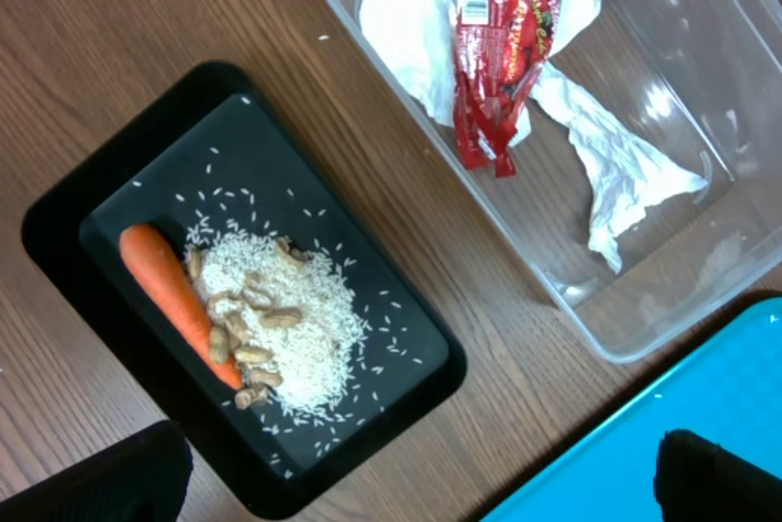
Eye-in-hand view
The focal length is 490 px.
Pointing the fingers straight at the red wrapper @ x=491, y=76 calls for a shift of 0.043 meters right and 0.048 meters up.
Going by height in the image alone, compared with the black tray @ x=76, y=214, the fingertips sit lower.
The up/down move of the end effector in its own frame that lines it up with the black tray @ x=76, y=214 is 0.043 meters down.
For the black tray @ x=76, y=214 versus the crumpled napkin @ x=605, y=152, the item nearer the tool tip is the crumpled napkin.
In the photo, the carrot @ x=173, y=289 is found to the left of the gripper.
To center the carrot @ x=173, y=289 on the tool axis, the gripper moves 0.176 meters left and 0.087 meters down.
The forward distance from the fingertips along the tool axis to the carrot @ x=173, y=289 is 0.232 meters.
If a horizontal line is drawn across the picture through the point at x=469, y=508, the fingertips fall above it.
